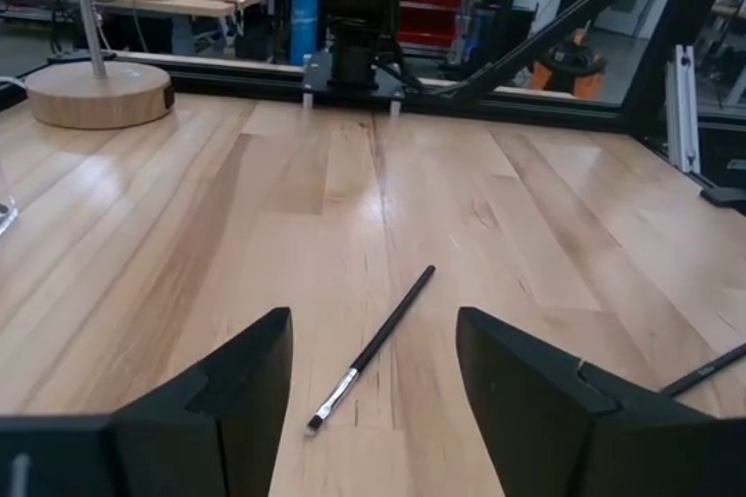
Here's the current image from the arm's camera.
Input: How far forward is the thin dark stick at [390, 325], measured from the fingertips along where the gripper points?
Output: 11.9 centimeters
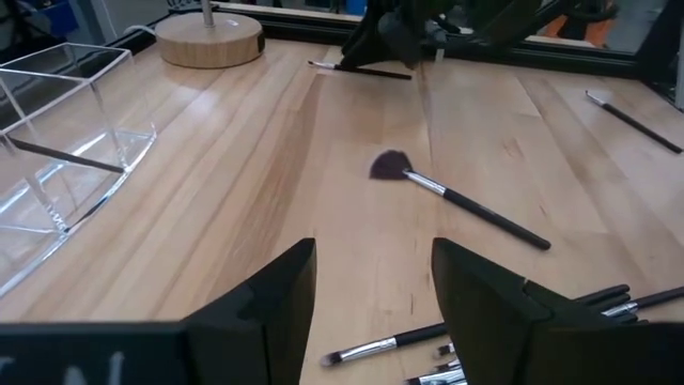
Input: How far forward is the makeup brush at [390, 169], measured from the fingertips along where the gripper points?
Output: 19.7 centimeters
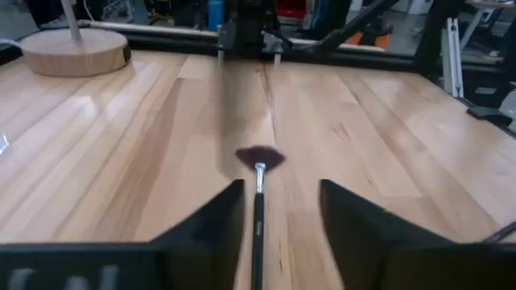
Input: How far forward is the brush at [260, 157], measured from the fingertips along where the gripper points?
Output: 14.8 centimeters
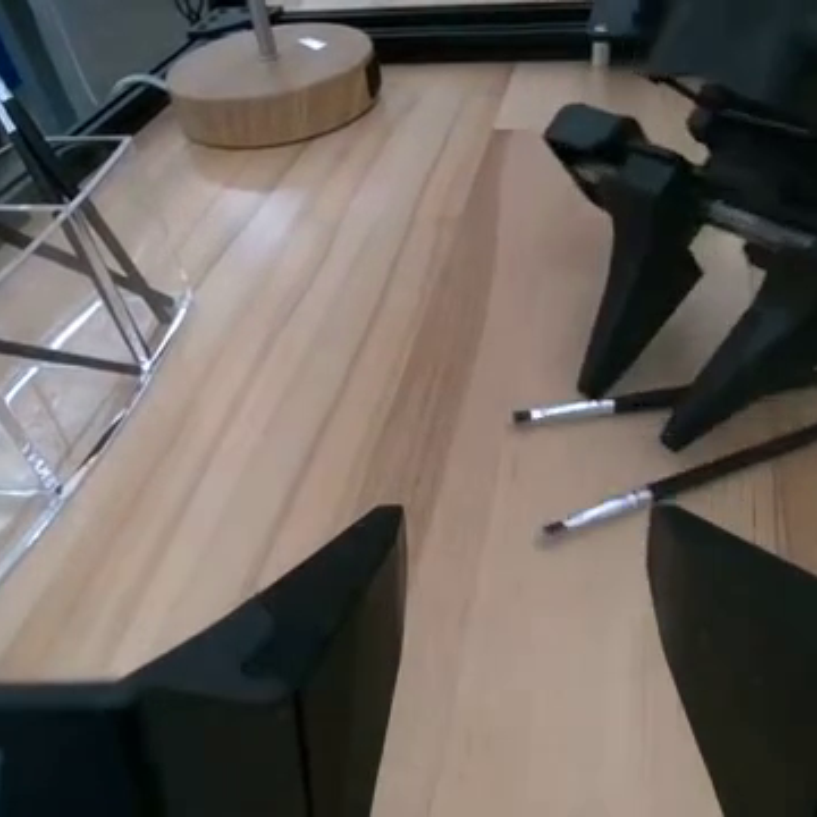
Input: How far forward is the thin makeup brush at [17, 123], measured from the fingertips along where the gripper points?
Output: 21.2 centimeters
